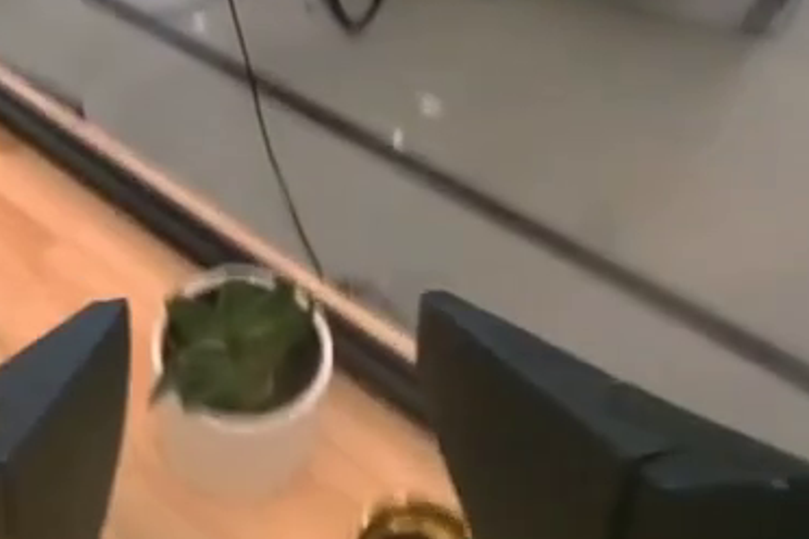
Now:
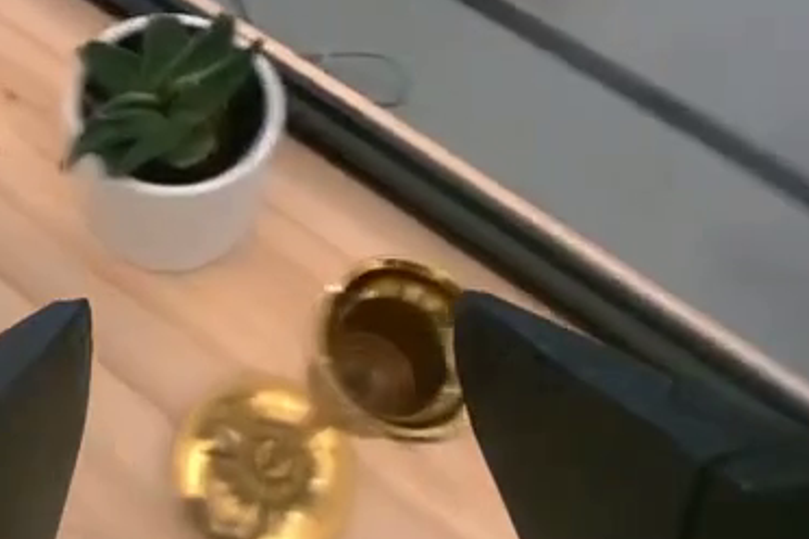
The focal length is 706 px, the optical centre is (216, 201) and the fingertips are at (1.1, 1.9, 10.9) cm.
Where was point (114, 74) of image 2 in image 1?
[193, 324]
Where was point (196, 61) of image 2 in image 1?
[262, 317]
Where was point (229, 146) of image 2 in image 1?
[287, 388]
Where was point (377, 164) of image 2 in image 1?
[411, 397]
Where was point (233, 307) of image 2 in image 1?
[289, 536]
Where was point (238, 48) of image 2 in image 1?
[298, 308]
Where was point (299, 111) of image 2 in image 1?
[349, 354]
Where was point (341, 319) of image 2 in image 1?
out of view
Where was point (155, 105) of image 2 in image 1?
[227, 352]
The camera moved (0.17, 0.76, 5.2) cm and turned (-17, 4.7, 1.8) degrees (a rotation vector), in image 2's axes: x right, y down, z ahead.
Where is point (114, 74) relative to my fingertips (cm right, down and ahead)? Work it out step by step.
Same point in image 1: (193, 324)
Lens distortion: small
With the camera's turn undone = (193, 324) rotated by (17, -4.7, -1.8) degrees = (135, 114)
Shift in y = 114 - 74 = 40 px
Pixels from centre = 114 - 201 = -87 px
Depth = (focal length * move down - pixels from centre * move ahead) / shift = (706 * 0.76 - (-87) * 5.2) / 40 = (536.56 - (-452.4)) / 40 = 988.96 / 40 = 24.7 cm
Right of the camera = (x - centre x) * depth / focal length = (114 - 216) * 24.7 / 706 = -3.6 cm
Down from the camera = (y - centre y) * depth / focal length = (74 - 201) * 24.7 / 706 = -4.4 cm
From the fingertips = (right, down, depth) - fingertips = (-3.6, -4.4, 24.7) - (1.1, 1.9, 10.9) = (-4.7, -6.3, 13.8) cm
Between the fingers? no
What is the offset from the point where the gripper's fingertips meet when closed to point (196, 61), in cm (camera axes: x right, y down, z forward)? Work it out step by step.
Same point in image 1: (262, 317)
Lens distortion: small
With the camera's turn undone = (262, 317) rotated by (17, -4.7, -1.8) degrees = (204, 105)
Shift in y = 105 - 61 = 44 px
Pixels from centre = 105 - 201 = -96 px
Depth = (focal length * move down - pixels from centre * move ahead) / shift = (706 * 0.76 - (-96) * 5.2) / 44 = (536.56 - (-499.2)) / 44 = 1035.76 / 44 = 23.5 cm
Right of the camera = (x - centre x) * depth / focal length = (196 - 216) * 23.5 / 706 = -0.7 cm
Down from the camera = (y - centre y) * depth / focal length = (61 - 201) * 23.5 / 706 = -4.7 cm
From the fingertips = (right, down, depth) - fingertips = (-0.7, -4.7, 23.5) - (1.1, 1.9, 10.9) = (-1.8, -6.6, 12.6) cm
Between the fingers? no
